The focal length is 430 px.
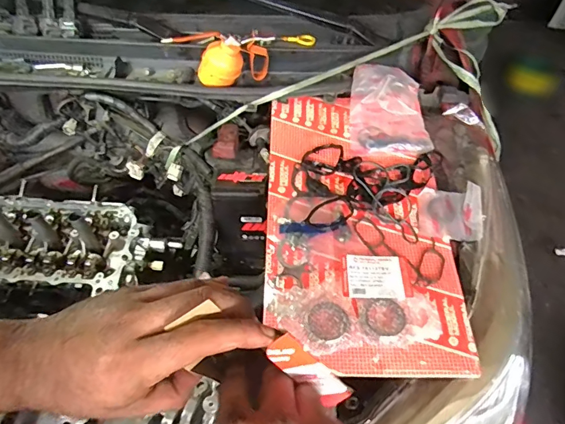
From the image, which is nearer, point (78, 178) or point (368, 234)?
point (368, 234)

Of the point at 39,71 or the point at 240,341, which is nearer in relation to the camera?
the point at 240,341

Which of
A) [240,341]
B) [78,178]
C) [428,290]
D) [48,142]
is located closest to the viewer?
[240,341]

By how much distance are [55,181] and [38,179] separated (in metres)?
0.049

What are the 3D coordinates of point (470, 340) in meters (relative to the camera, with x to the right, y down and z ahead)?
(0.257, 0.176, 0.591)

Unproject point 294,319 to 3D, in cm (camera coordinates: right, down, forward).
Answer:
(1.7, 15.0, 60.0)

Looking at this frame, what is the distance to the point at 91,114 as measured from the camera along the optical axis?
2.997 feet

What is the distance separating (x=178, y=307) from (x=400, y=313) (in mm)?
420

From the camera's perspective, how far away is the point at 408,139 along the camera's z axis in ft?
2.609

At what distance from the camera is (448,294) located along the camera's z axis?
62.9 centimetres

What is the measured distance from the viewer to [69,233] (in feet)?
3.039

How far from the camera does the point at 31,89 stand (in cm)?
106.2

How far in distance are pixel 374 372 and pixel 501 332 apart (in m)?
0.192

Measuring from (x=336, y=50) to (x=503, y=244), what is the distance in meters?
0.494

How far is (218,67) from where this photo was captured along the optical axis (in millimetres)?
794

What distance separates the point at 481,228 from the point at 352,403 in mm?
337

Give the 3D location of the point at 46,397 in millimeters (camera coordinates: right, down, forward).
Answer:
(-137, 108, 250)

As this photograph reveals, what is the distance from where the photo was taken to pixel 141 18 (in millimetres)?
867

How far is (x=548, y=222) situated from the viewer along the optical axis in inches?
89.84

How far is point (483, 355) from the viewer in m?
0.586

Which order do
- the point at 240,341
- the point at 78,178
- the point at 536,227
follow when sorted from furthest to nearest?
1. the point at 536,227
2. the point at 78,178
3. the point at 240,341

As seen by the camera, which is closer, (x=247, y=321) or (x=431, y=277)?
(x=247, y=321)

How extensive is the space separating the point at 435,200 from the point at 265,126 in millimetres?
350
